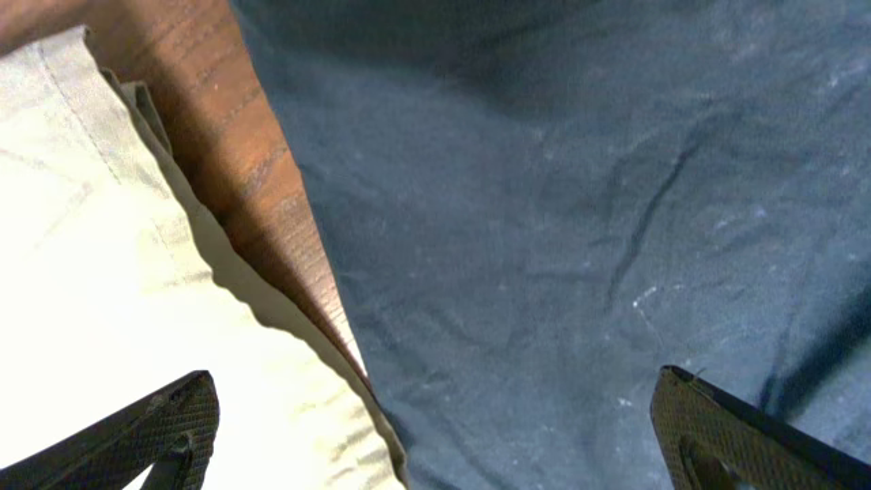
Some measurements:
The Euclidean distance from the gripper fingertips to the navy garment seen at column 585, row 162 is 116 millimeters.
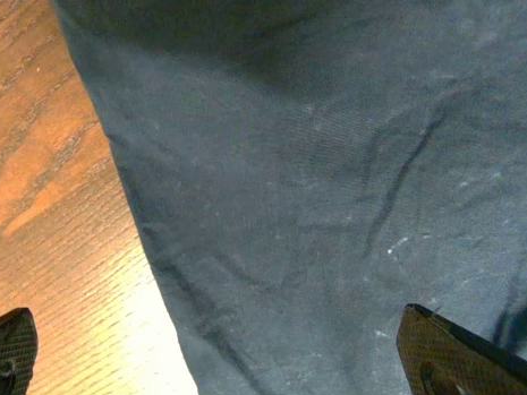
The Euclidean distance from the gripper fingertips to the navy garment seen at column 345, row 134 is 117 millimeters.
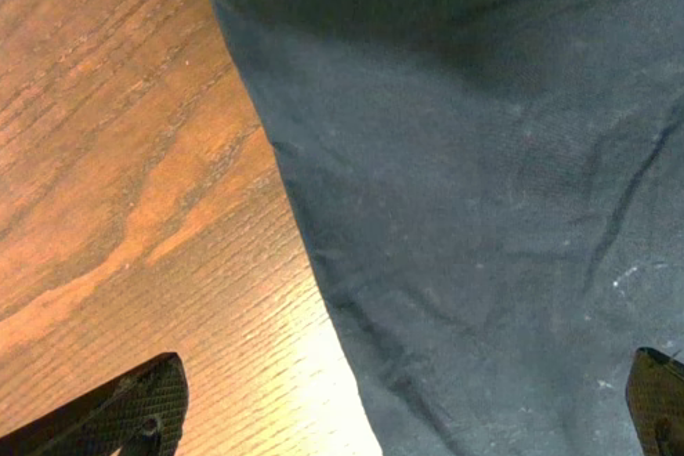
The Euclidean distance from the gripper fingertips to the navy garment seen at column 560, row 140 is 116 millimeters.
